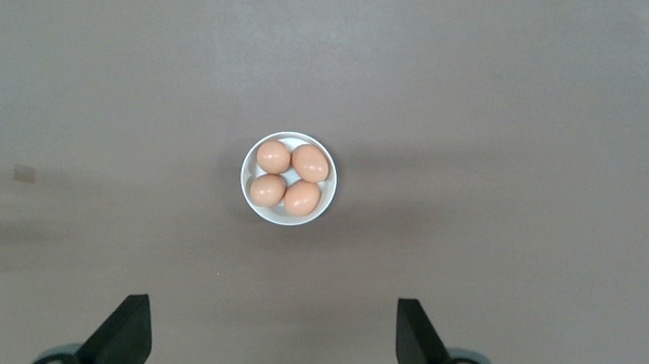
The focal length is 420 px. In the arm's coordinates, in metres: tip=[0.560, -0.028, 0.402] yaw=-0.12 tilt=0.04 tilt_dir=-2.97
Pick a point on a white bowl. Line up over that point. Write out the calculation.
White bowl: at (247, 176)
Spot straight below the gripper: (304, 164)
Error right in the image: about -0.073 m
Error up in the image: about -0.016 m
Image right, in the arm's axes = (cos(yaw), sin(yaw)) = (cos(-0.12), sin(-0.12)) = (0.993, -0.120)
Image up, in the arm's axes = (-sin(yaw), cos(yaw)) = (0.120, 0.993)
Move = error right * image right + error up * image up = -0.073 * (0.993, -0.120) + (-0.016) * (0.120, 0.993) = (-0.074, -0.007) m
New position = tip + move = (0.560, -0.028) + (-0.074, -0.007) = (0.486, -0.035) m
Length of the move = sqrt((-0.074)^2 + (-0.007)^2) = 0.074 m
Lined up already (within 0.02 m)? 0.074 >= 0.02, so no
